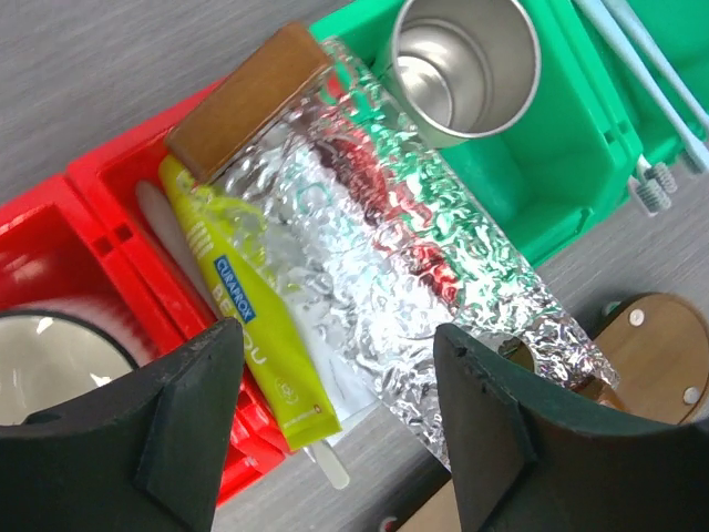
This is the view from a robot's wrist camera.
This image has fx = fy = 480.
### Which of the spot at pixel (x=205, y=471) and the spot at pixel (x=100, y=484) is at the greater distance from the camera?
That would be the spot at pixel (x=205, y=471).

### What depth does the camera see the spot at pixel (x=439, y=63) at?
It's about 11.9 inches away.

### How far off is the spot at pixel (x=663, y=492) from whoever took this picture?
I'd estimate 1.8 inches.

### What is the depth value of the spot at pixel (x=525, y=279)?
Its depth is about 7.0 inches.

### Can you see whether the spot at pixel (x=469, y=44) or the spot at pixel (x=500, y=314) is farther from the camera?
The spot at pixel (x=469, y=44) sits farther back.

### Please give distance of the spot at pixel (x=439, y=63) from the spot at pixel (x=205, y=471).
About 10.8 inches.

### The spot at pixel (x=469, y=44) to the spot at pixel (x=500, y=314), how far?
Close to 6.7 inches.

